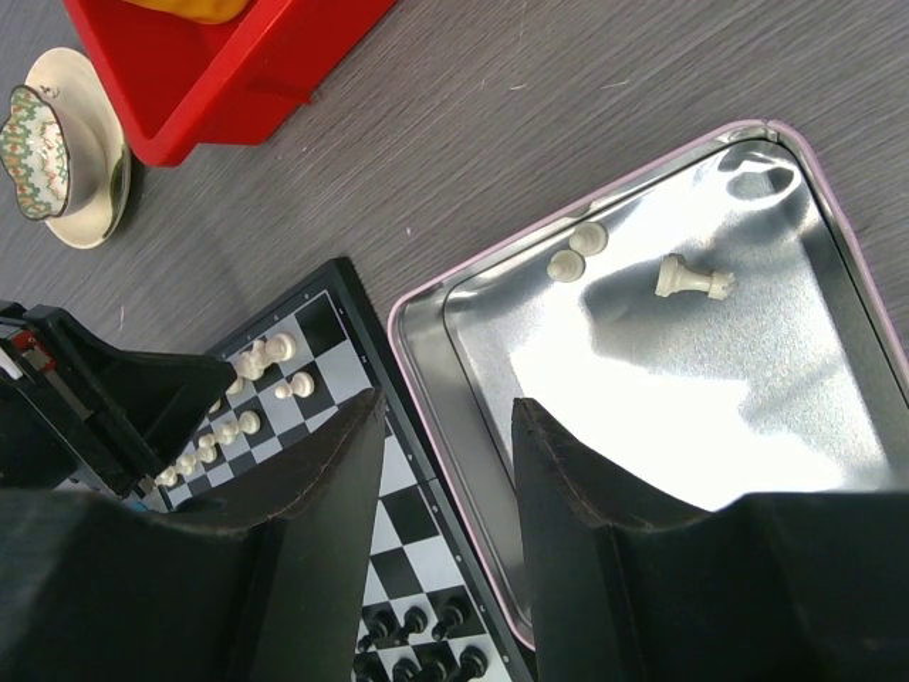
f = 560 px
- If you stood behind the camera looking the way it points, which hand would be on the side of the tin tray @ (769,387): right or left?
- right
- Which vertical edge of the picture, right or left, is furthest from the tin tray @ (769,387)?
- left
